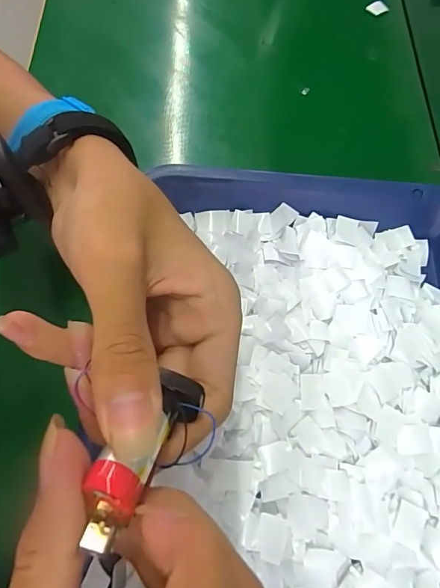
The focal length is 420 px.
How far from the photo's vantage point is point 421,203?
28.4 cm

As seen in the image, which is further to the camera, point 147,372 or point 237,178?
point 237,178

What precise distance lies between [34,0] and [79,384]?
202.6 centimetres

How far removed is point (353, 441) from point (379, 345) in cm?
5.8

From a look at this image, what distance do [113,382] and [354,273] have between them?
0.192 metres

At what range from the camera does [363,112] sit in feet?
1.240

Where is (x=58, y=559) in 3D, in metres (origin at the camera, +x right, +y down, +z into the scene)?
(-0.042, 0.067, 0.124)

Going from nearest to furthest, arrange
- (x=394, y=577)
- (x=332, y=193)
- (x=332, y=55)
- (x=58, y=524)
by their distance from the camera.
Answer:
(x=58, y=524), (x=394, y=577), (x=332, y=193), (x=332, y=55)

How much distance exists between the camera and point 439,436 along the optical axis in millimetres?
265

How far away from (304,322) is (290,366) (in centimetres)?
2.7

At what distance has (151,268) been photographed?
6.41 inches

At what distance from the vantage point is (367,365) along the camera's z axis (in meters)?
0.273

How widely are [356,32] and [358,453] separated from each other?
0.358m

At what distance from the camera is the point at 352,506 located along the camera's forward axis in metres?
0.253

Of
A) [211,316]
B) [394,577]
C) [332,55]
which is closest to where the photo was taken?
[211,316]

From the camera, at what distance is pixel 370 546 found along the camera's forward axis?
0.820 ft

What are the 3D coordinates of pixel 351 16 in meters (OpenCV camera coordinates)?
(0.129, -0.270, 0.368)

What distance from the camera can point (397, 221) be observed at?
0.962ft

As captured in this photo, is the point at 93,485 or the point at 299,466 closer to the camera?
the point at 93,485

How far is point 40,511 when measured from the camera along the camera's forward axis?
0.124 m

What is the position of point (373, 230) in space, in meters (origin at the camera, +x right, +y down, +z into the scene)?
(0.109, -0.047, 0.294)

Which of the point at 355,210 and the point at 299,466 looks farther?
the point at 355,210

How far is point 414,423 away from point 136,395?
19.7 cm
